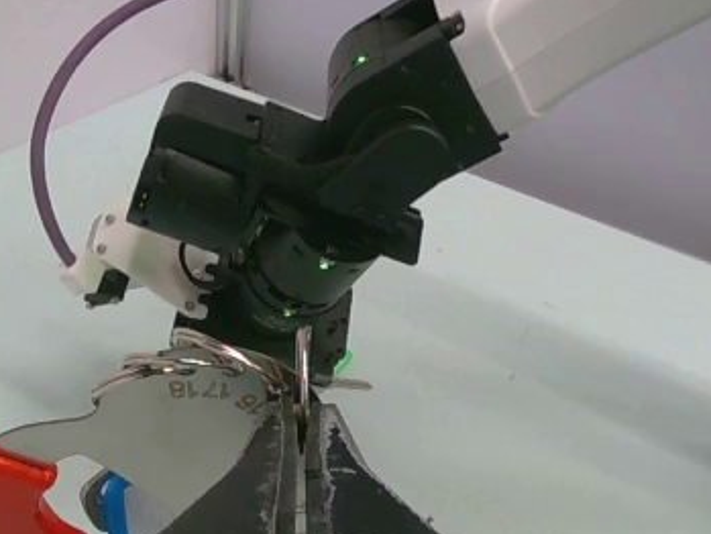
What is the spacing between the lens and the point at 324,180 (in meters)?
0.337

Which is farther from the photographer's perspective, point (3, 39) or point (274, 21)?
point (274, 21)

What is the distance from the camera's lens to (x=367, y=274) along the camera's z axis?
68.3 centimetres

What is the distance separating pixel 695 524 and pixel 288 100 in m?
0.708

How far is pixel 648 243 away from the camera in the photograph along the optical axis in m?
0.782

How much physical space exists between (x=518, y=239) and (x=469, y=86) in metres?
0.458

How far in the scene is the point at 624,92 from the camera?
815 millimetres

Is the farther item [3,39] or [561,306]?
[3,39]

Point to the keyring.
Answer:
(161, 418)

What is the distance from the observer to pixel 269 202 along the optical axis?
352 mm

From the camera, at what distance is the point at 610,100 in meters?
0.824

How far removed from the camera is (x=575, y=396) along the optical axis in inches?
23.26

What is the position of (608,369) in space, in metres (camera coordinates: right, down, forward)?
(0.194, 0.080, 0.620)

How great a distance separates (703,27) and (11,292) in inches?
25.49

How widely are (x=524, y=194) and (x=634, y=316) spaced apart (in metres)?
0.196

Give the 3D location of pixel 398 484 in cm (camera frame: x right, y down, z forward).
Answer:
(2.7, 13.8, 50.1)

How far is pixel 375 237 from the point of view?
0.368 meters

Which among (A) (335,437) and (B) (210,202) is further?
(B) (210,202)
